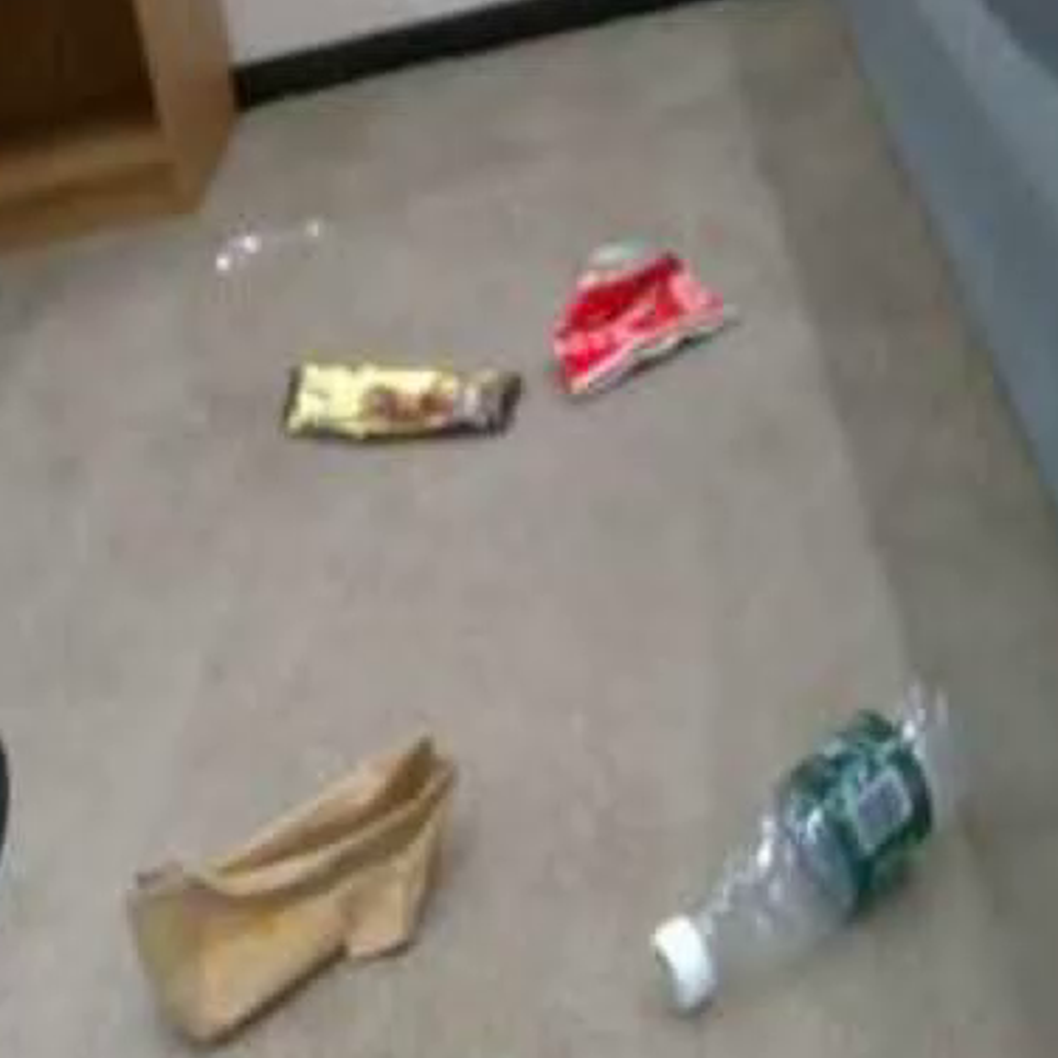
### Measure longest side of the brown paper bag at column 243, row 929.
16.7 cm

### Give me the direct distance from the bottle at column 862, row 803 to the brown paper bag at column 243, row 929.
32.1 cm

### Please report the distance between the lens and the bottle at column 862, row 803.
67.0 cm

